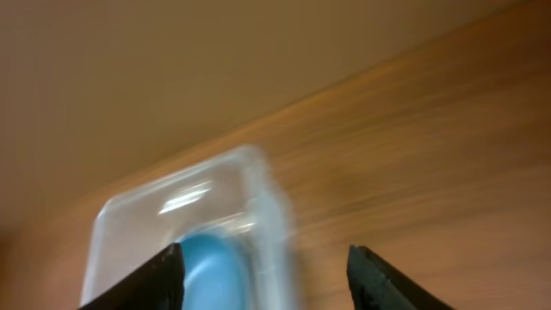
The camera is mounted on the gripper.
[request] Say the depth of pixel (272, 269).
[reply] 14.9 inches
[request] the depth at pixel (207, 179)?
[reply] 15.5 inches
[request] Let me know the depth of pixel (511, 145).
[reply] 13.6 inches
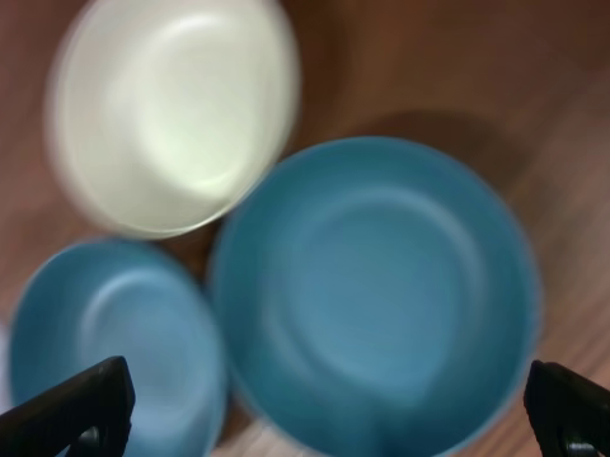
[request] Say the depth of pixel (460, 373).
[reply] 10.4 inches
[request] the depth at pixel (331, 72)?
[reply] 12.3 inches
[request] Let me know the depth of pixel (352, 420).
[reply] 11.2 inches
